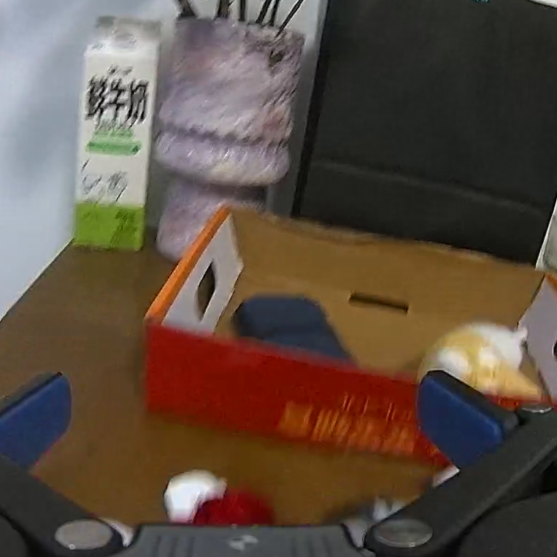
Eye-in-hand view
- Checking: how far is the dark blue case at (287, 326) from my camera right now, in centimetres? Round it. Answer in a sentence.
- Looking through the camera, the dark blue case at (287, 326) is about 40 centimetres away.
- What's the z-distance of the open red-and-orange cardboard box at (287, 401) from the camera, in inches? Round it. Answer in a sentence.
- The distance between the lens and the open red-and-orange cardboard box at (287, 401) is 12 inches.
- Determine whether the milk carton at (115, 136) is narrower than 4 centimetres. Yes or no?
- No
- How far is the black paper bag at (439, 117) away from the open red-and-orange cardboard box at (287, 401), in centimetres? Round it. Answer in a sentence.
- Measured in 3D, the distance from the black paper bag at (439, 117) to the open red-and-orange cardboard box at (287, 401) is 32 centimetres.
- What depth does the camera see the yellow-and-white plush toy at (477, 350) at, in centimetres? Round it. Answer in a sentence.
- The yellow-and-white plush toy at (477, 350) appears at a camera distance of 35 centimetres.
